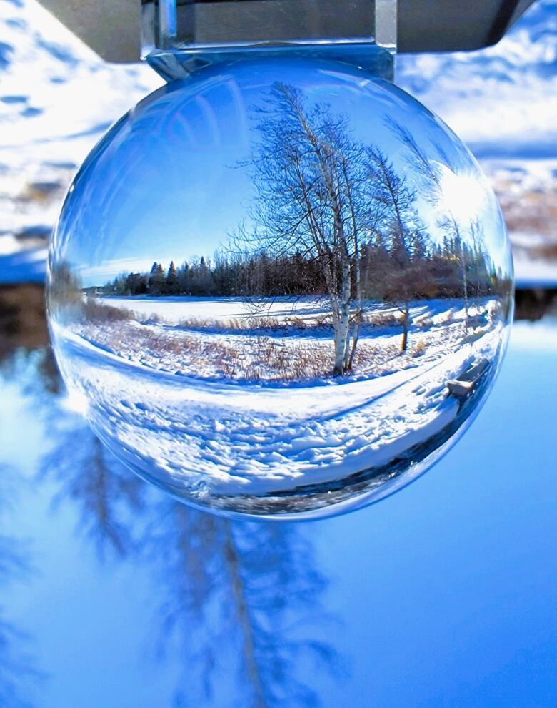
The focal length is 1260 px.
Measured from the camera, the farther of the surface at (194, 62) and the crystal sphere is the surface at (194, 62).
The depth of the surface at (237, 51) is 237 mm.
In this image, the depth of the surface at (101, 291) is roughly 222 mm.
